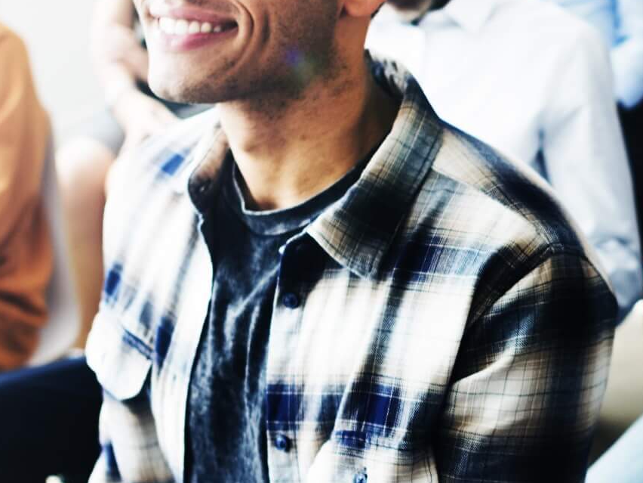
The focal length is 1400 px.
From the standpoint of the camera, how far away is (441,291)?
4.07 ft

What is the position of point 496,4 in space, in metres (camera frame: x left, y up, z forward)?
(-0.22, 0.30, 1.78)

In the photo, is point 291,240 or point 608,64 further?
point 608,64

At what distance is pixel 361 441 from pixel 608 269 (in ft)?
2.30

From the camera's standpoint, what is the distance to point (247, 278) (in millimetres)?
1377

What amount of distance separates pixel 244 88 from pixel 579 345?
0.37 metres

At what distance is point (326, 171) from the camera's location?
1.33 m

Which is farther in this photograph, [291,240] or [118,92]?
[118,92]

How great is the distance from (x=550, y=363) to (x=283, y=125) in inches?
13.0

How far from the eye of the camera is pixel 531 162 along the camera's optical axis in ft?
5.77

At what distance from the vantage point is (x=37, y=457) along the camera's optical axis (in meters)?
1.91

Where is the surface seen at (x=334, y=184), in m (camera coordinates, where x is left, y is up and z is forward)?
(-0.01, 0.05, 1.33)

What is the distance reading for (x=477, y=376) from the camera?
1214 millimetres

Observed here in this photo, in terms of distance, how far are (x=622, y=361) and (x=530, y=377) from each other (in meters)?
0.95

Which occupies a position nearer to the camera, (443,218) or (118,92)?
(443,218)

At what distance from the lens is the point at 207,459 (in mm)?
1421

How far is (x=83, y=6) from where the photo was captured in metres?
1.99

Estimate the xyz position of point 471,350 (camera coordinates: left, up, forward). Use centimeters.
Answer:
(-13, -10, 123)

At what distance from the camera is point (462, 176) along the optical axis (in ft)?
4.22

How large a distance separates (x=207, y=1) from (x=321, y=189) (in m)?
0.20

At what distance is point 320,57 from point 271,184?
0.14 metres
